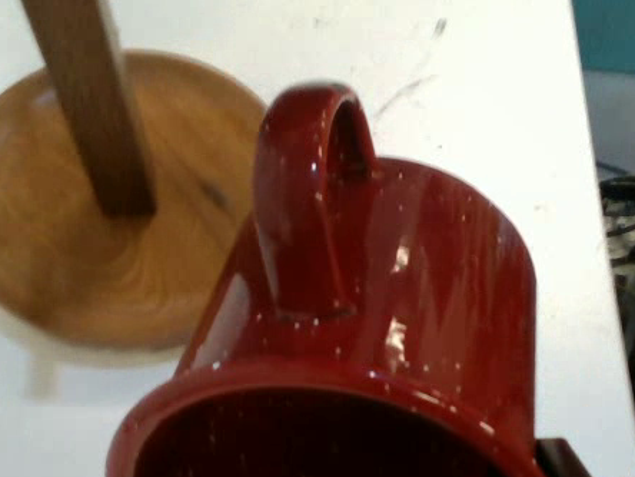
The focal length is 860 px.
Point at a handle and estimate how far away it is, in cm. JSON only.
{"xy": [73, 26], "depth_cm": 26.9}
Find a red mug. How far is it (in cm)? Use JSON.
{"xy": [352, 380], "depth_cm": 14.1}
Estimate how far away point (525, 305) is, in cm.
19.2
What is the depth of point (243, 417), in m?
0.216
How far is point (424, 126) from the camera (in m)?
0.418
